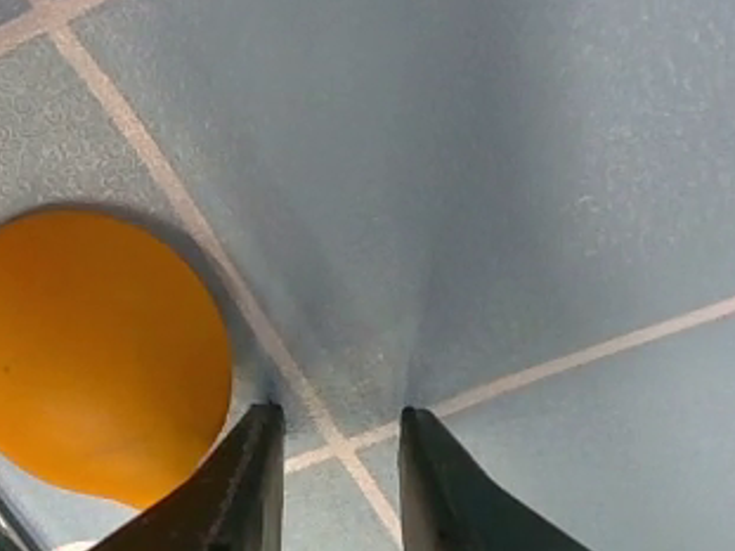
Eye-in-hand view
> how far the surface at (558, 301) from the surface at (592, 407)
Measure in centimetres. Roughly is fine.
Around 2 centimetres, point to point.
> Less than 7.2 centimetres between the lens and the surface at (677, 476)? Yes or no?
no
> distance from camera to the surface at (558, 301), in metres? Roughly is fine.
The surface at (558, 301) sits about 0.14 metres away.
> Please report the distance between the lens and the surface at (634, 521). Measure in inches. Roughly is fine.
7 inches.
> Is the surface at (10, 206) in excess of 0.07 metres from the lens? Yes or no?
yes
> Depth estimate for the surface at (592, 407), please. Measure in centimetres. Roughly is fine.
15 centimetres.
